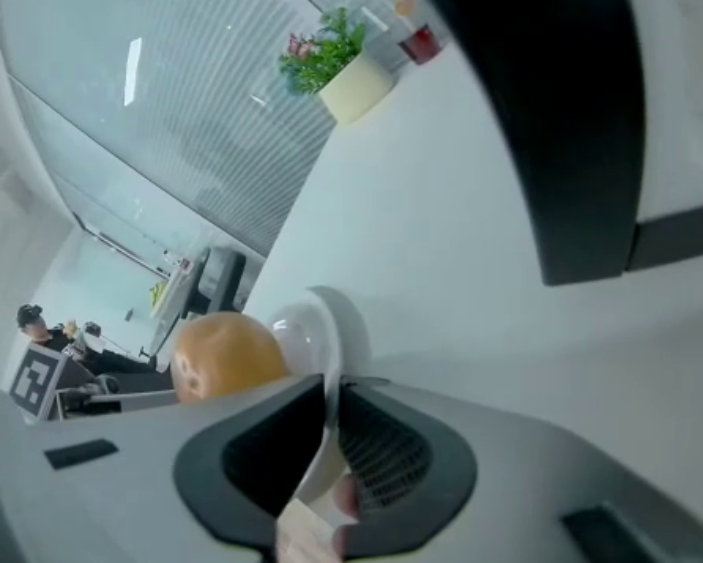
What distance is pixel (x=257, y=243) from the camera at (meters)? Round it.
It's about 1.23 m away.
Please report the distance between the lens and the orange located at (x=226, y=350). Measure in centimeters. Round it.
It's about 11 cm away.
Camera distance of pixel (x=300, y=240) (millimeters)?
254 mm.
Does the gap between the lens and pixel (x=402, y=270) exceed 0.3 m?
No
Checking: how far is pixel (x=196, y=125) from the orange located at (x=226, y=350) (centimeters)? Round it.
Around 84 cm, point to point.
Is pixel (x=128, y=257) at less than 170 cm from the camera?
No
